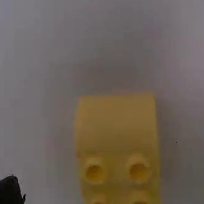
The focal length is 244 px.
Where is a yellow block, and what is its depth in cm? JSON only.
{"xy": [119, 158], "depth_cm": 9.0}
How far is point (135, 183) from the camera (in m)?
0.092
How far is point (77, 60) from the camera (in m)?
0.104
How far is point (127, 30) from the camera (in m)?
0.101
